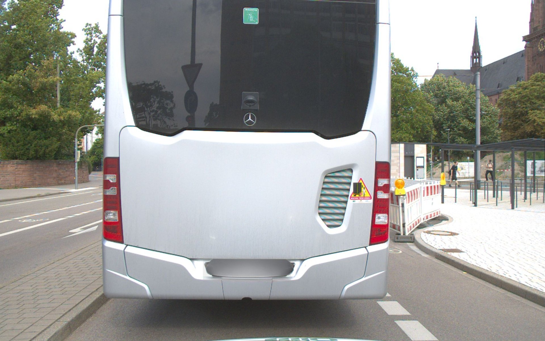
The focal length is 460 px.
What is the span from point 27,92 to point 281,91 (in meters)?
43.5

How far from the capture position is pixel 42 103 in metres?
41.6

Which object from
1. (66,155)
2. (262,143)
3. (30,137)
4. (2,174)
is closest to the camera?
(262,143)

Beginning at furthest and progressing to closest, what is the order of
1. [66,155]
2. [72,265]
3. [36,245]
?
[66,155] → [36,245] → [72,265]

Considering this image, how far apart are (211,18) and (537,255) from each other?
277 inches

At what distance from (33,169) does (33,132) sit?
3.17 metres

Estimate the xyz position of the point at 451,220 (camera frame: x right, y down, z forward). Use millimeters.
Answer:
(4986, 1427, 13105)

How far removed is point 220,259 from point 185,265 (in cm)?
28

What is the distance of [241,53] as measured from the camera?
12.5 ft

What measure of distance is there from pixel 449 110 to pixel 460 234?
7208 centimetres

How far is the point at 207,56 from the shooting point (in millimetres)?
3815

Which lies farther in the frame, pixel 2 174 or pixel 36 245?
pixel 2 174

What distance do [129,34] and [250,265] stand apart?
207 centimetres

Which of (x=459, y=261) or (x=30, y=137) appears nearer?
(x=459, y=261)

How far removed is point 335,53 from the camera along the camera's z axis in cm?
380

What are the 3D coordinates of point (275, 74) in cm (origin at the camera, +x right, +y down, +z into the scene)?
(-1, -74, 382)

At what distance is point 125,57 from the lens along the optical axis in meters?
3.74

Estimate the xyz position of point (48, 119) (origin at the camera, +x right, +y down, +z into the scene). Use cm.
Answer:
(-1989, -400, 3984)

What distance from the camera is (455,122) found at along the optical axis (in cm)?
7543

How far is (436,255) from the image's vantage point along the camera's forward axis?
8237 mm

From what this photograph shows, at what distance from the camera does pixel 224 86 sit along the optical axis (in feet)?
12.5

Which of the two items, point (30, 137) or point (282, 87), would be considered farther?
point (30, 137)

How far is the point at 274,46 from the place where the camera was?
3811 mm
